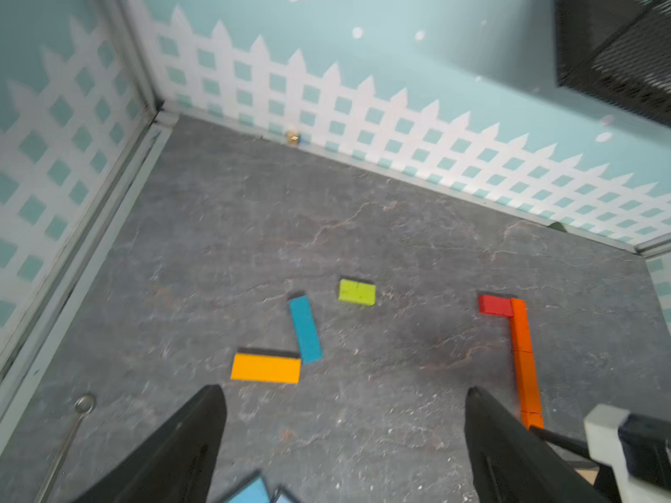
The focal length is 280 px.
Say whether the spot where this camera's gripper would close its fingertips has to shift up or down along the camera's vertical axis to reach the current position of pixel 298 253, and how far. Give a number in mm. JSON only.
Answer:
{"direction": "up", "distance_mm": 45}

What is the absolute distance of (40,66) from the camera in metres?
0.343

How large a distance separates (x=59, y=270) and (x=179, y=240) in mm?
166

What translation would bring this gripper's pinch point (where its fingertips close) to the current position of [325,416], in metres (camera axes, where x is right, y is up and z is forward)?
(-0.016, -0.169, 0.305)

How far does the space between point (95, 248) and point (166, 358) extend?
193 mm

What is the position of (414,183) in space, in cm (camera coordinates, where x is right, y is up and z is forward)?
(17.6, 14.2, 61.9)

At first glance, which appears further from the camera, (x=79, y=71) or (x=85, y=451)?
(x=79, y=71)

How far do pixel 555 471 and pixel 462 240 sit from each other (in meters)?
0.553

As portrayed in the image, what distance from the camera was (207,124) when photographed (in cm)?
52.9

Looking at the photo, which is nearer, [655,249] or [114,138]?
[114,138]

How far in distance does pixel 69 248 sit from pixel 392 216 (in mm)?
535

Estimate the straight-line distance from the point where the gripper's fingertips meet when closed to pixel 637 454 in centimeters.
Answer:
23.0

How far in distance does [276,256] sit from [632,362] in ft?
2.402

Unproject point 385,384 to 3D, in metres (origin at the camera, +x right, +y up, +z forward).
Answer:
(0.078, -0.191, 0.434)

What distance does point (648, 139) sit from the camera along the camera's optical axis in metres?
0.467

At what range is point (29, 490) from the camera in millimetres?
315

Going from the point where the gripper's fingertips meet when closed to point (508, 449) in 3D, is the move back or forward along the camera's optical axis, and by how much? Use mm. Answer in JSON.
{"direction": "back", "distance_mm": 25}

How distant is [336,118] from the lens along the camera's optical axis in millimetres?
529

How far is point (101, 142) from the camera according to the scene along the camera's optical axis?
471mm

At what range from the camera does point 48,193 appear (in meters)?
0.399

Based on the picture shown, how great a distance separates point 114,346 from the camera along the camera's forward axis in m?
0.377

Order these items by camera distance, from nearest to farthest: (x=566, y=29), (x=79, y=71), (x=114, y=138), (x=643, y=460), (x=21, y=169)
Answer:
(x=643, y=460)
(x=566, y=29)
(x=21, y=169)
(x=79, y=71)
(x=114, y=138)

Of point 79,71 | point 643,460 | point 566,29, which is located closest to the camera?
point 643,460

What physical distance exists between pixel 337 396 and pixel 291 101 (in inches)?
18.67

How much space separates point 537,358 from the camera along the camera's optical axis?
0.512m

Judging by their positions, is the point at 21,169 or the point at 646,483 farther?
the point at 21,169

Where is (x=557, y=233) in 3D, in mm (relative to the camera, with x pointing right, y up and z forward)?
(516, 40, 639)
